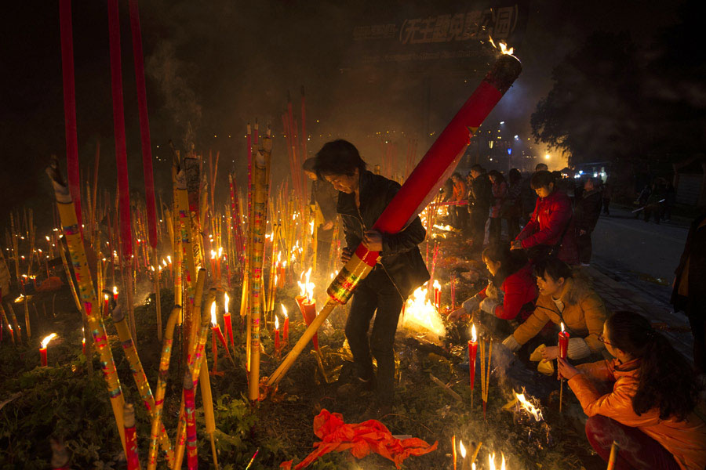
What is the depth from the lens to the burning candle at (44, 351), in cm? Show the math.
Edges: (52, 333), (41, 366)
Actual size across the view ≈ 25.8 cm
Size in pixels = √((52 - 41)² + (366 - 333)²) = 35 px
Focal length ≈ 330 px
Distance from the camera = focal length × actual size / size in pixels = 330 × 25.8 / 35 = 243.3 cm
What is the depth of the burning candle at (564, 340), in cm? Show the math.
Edges: (564, 323), (562, 358)
Actual size across the view ≈ 24.3 cm
Size in pixels = √((564 - 562)² + (358 - 323)²) = 35 px
Distance from the camera = focal length × actual size / size in pixels = 330 × 24.3 / 35 = 229.1 cm
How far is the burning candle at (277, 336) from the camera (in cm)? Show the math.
Edges: (277, 315), (277, 357)
Actual size across the view ≈ 37.7 cm
Size in pixels = 357 - 315 = 42 px
Distance from the camera = focal length × actual size / size in pixels = 330 × 37.7 / 42 = 296.2 cm
